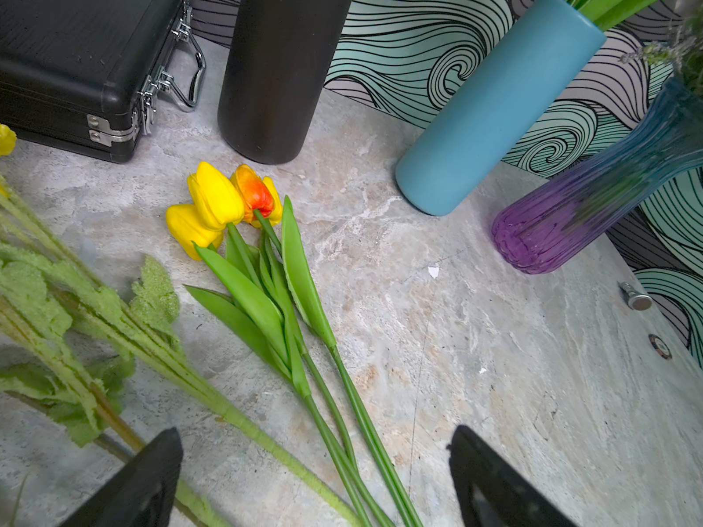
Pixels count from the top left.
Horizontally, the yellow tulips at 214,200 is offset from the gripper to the left.
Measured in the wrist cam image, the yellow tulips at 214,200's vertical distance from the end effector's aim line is 0.034 m up.
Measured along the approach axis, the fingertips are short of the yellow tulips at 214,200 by 0.147 m.
